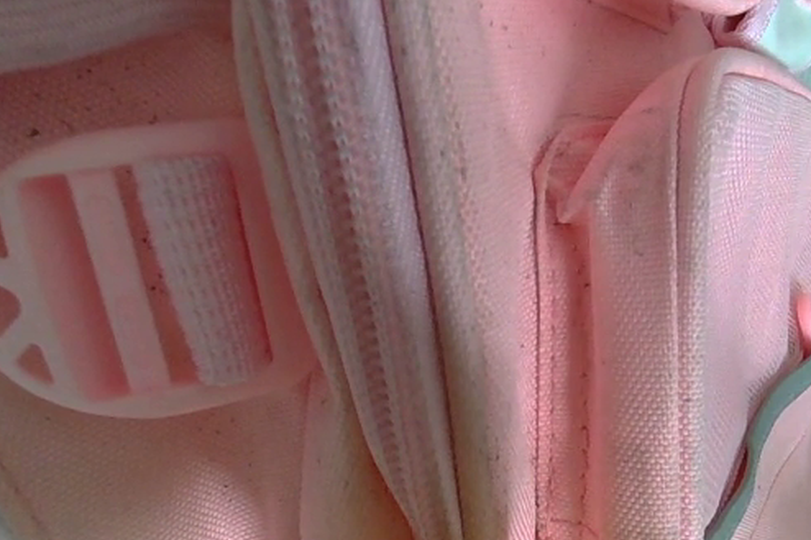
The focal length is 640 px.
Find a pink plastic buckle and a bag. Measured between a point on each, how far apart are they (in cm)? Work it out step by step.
Pink plastic buckle: pixel (120, 284), depth ~ 7.7 cm
Bag: pixel (347, 281), depth ~ 7.4 cm
Gap in the image plane ~ 2.8 cm
Depth gap = 7.7 - 7.4 = 0.3 cm
Total distance = sqrt(gap in the image plane**2 + depth gap**2) = sqrt(2.8**2 + 0.3**2) = 2.8 cm
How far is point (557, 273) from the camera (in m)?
0.115
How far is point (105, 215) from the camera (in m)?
0.074
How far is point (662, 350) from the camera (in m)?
0.107
